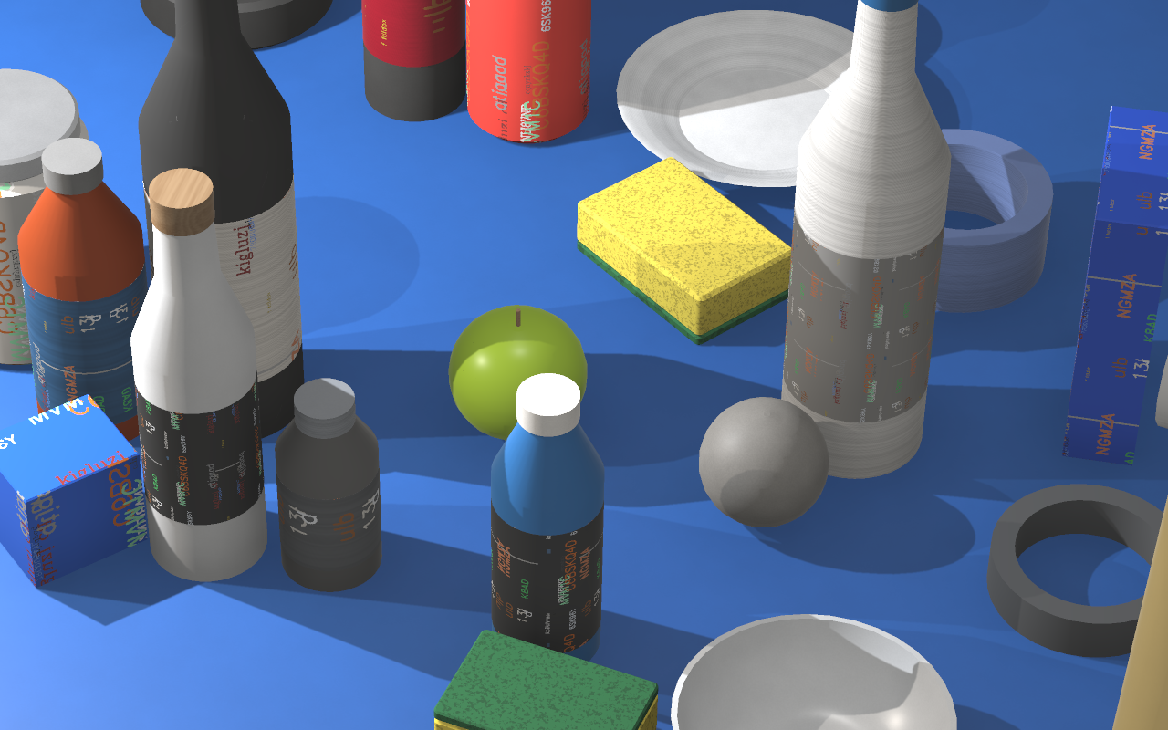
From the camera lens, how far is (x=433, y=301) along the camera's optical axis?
1.947 meters

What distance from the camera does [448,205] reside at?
2.010m

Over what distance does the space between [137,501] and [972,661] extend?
427 mm

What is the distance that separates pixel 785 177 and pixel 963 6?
8.70 inches

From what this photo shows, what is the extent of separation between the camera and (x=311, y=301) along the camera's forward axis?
194.5 centimetres

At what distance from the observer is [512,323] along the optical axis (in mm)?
1831

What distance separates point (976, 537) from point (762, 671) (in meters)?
0.163

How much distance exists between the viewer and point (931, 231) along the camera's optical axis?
175.0 centimetres

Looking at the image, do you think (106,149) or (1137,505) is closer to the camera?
(1137,505)

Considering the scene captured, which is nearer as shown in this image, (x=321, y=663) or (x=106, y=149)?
(x=321, y=663)

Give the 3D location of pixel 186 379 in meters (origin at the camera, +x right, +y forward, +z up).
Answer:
(-0.191, 1.690, -0.007)

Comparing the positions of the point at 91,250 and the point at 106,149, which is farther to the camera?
the point at 106,149

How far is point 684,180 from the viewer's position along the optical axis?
77.77 inches

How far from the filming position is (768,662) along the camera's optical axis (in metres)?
1.717

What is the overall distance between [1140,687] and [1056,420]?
0.531 metres

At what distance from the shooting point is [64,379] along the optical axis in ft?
5.983

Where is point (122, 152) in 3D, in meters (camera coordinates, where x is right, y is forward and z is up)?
(-0.267, 2.042, 0.123)
